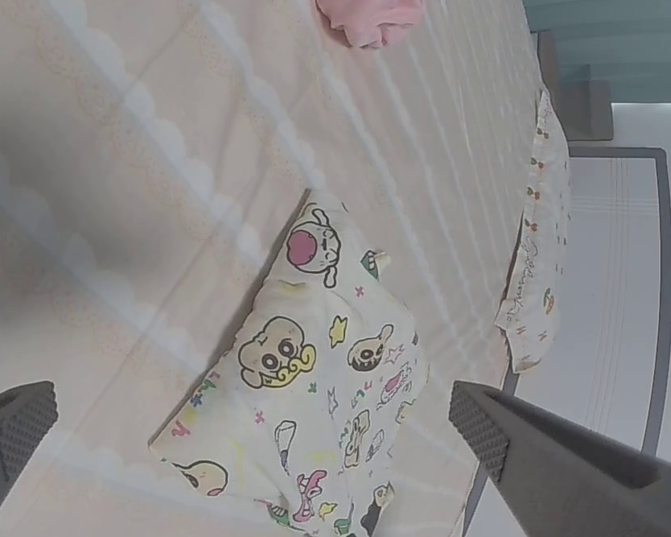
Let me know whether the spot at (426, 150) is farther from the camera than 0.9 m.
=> No
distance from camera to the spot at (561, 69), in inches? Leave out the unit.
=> 65.7
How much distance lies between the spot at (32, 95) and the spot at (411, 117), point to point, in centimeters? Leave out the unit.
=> 39.1
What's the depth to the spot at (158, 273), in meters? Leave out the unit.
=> 0.212
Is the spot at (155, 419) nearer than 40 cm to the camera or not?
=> Yes
